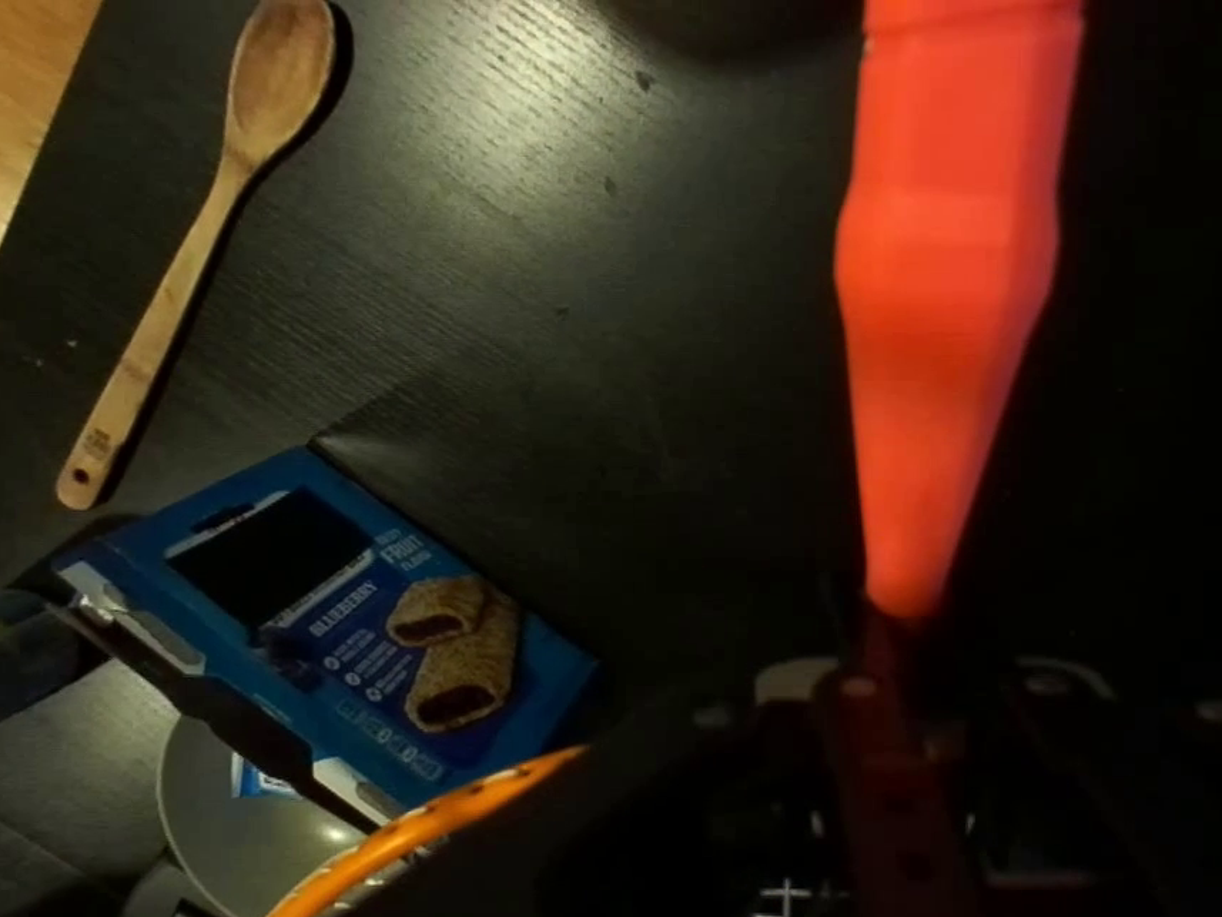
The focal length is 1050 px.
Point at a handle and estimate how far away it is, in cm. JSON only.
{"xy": [109, 425], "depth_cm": 55.3}
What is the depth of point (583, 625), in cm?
56.1
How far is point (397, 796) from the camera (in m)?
0.415
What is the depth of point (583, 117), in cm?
50.0
